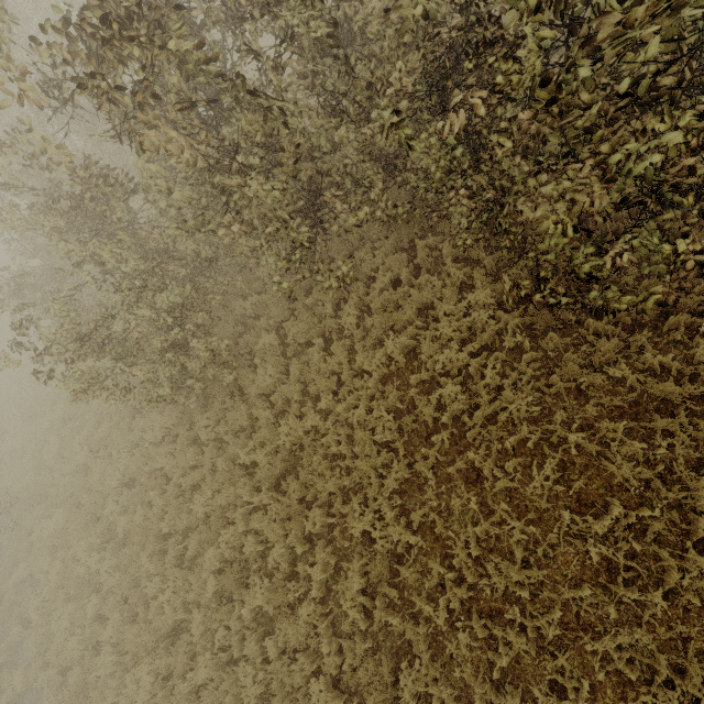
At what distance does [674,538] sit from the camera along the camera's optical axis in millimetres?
4449

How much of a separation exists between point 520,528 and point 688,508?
83.4 inches

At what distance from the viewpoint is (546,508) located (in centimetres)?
544

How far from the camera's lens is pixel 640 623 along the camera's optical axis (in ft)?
14.9

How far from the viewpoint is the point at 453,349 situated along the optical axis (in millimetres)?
6508

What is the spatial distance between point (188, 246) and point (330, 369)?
181 inches

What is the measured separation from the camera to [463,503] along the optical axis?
19.7ft

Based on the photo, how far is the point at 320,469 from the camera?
7328mm

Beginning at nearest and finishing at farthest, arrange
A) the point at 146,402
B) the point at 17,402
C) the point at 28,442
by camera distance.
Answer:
the point at 146,402 → the point at 28,442 → the point at 17,402

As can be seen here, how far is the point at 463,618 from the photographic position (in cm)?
526

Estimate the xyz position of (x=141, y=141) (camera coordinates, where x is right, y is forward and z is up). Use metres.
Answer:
(-2.61, 4.36, 2.61)

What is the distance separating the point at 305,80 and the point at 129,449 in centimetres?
1099

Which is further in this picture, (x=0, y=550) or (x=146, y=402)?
(x=0, y=550)

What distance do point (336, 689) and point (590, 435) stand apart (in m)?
5.95

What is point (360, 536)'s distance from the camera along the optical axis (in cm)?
621

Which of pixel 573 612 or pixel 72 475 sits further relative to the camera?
pixel 72 475

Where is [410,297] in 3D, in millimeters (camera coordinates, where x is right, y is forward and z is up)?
(1250, 7477, 1157)

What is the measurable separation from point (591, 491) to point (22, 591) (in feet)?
49.6

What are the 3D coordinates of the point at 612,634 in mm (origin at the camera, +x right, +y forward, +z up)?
(3115, 4215, -3378)

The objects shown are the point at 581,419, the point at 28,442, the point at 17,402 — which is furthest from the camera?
the point at 17,402

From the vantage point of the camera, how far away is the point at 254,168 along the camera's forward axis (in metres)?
5.24

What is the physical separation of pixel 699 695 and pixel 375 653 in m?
4.14

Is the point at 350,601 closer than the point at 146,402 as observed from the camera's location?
Yes
